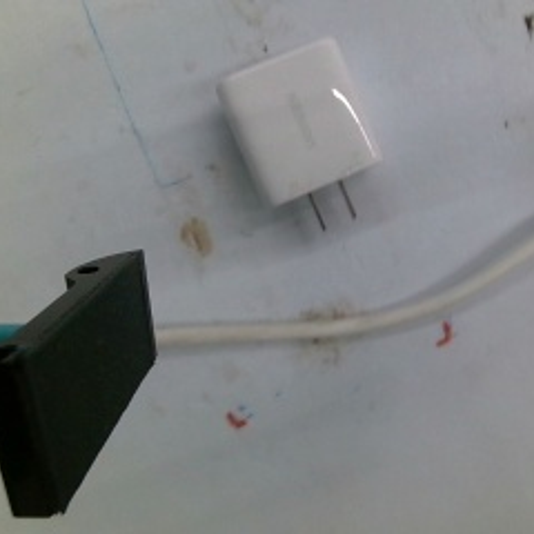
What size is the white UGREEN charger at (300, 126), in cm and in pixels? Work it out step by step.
True size ≈ 4.8 cm
Opposite edges: (272, 57), (324, 186)
Size in pixels = √((324 − 272)² + (186 − 57)²) = 139 px
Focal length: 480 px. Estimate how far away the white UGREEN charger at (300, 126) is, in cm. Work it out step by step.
Depth = focal length × true size ÷ size in pixels = 480 × 4.8 ÷ 139 = 16.6 cm
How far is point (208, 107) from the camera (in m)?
0.195
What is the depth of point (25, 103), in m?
0.189
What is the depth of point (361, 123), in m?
0.173
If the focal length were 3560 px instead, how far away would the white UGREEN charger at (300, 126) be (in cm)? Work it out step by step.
Depth = focal length × true size ÷ size in pixels = 3560 × 4.8 ÷ 139 = 122.9 cm
